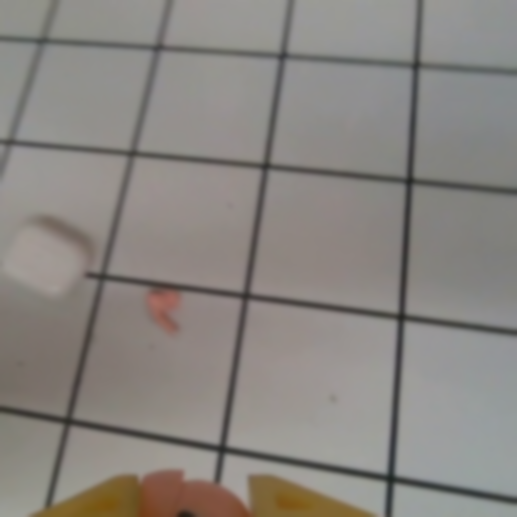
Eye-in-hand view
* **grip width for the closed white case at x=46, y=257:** 57 mm
